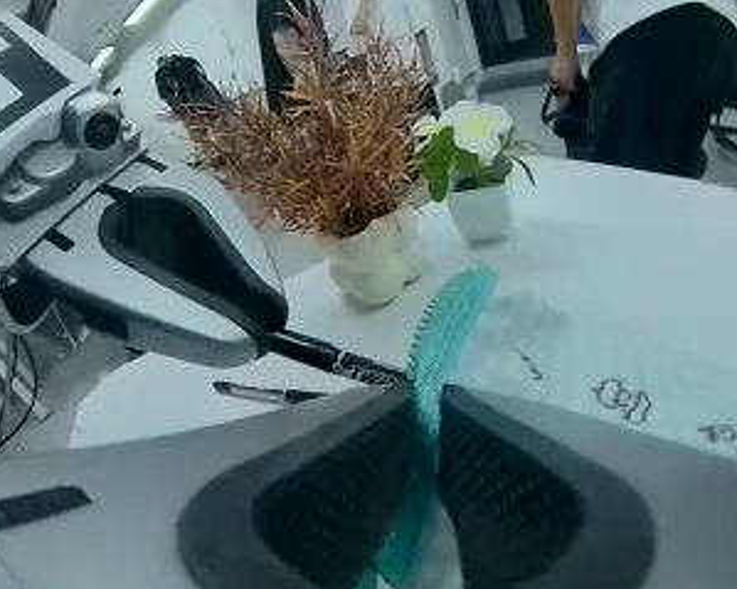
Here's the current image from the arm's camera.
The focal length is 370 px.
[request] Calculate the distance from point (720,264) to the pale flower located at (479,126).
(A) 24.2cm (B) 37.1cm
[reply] A
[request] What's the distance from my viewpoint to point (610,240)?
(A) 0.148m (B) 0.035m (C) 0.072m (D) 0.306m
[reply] D
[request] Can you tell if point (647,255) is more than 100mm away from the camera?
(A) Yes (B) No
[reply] A
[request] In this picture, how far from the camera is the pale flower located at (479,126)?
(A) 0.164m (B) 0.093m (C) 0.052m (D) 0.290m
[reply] D
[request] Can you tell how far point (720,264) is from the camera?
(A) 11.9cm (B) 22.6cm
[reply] B
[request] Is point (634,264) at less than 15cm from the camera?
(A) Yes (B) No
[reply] B
